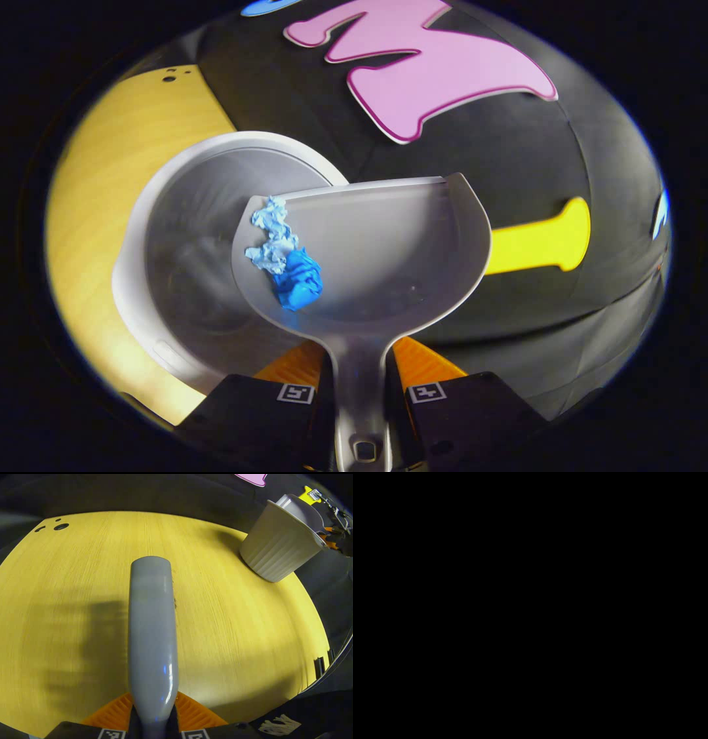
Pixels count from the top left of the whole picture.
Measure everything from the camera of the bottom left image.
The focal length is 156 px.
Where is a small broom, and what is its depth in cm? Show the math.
Location: (152, 637)
Edges: (128, 675), (178, 674)
Size in pixels = sqrt((178 - 128)^2 + (675 - 674)^2) = 50 px
True size ≈ 3.6 cm
Depth = focal length * true size / size in pixels = 156 * 3.6 / 50 = 11.2 cm
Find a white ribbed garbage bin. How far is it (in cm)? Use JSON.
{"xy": [275, 546], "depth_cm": 27.1}
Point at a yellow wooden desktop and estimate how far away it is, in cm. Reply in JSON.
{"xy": [47, 627], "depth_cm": 22.6}
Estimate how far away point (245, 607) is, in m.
0.32
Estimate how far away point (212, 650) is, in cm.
25.6
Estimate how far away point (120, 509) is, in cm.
48.4
